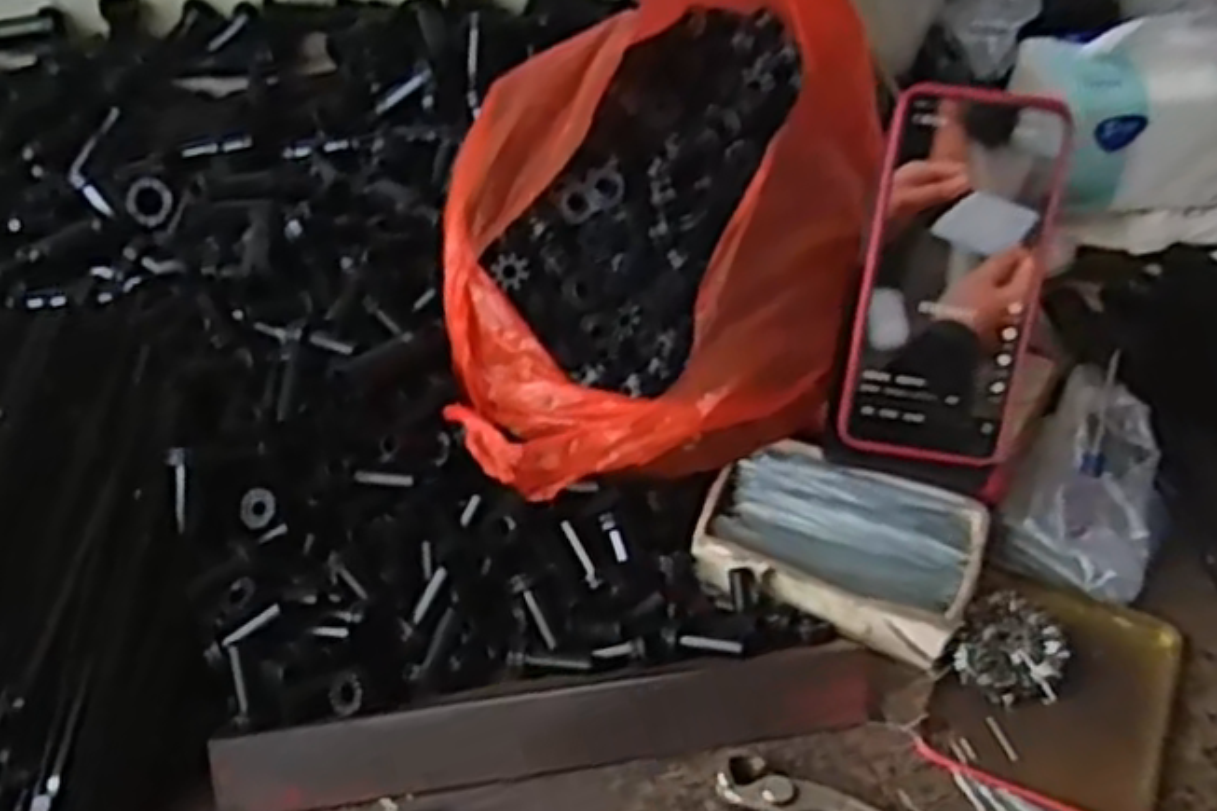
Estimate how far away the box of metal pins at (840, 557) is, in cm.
57.5
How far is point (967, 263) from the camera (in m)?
0.540
